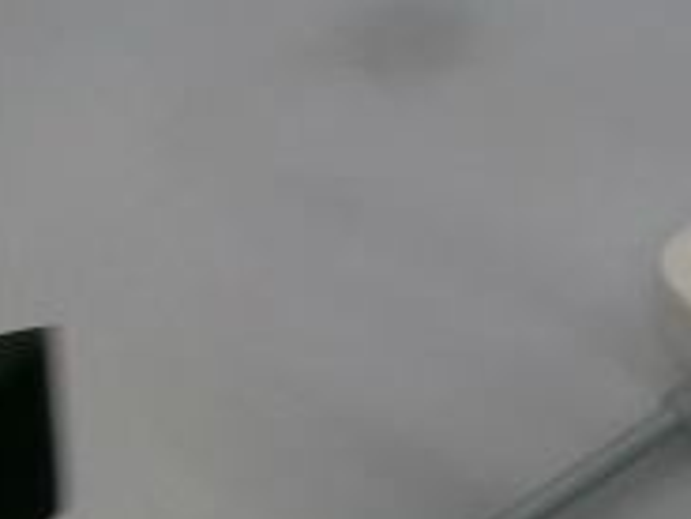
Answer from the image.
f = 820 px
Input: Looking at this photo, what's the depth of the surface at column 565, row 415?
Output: It's roughly 21.4cm from the lens.
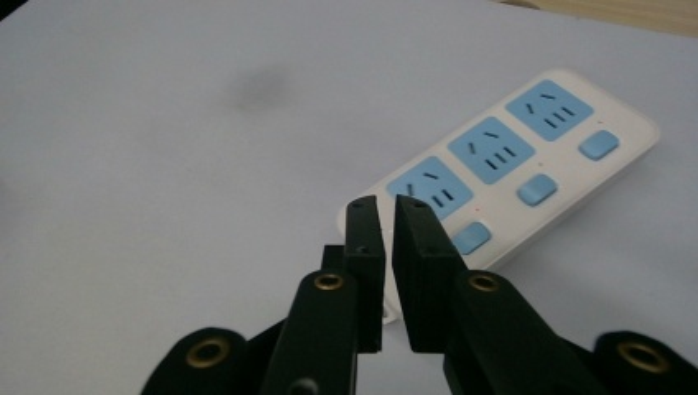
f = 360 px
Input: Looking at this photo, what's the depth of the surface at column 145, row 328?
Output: It's roughly 21.5cm from the lens.
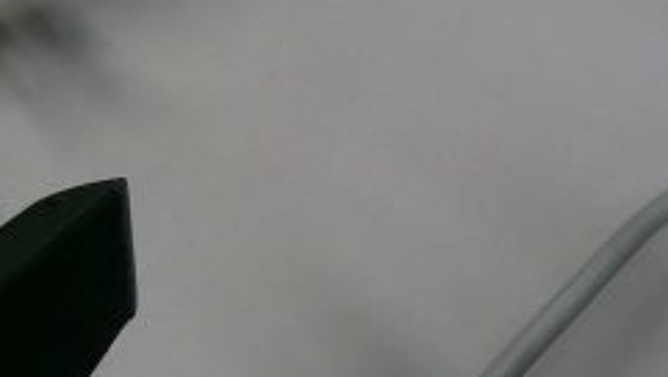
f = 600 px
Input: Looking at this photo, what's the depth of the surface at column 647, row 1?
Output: It's roughly 22.8cm from the lens.
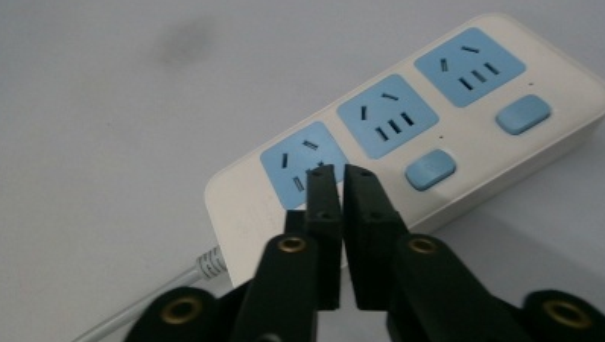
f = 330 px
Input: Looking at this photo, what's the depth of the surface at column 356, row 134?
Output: It's roughly 14.5cm from the lens.
